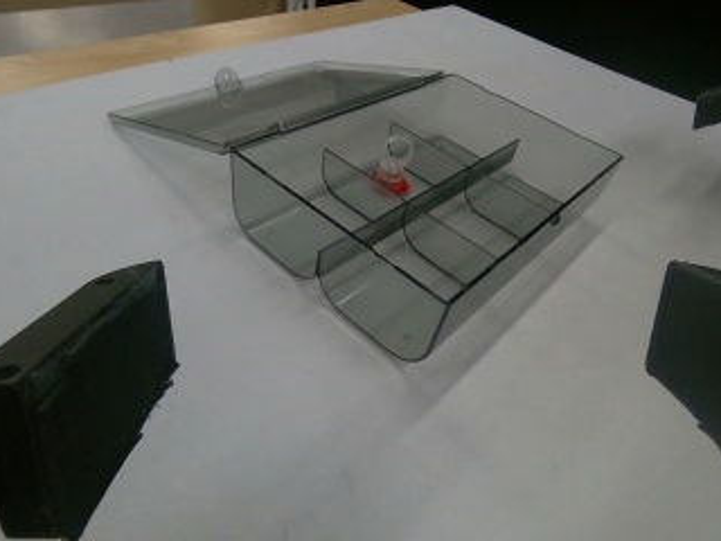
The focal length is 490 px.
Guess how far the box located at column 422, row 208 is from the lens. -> Approximately 263 mm
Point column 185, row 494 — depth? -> Approximately 155 mm
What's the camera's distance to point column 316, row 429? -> Approximately 178 mm
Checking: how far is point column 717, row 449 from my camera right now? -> Approximately 199 mm
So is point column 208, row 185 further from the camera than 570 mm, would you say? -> Nope
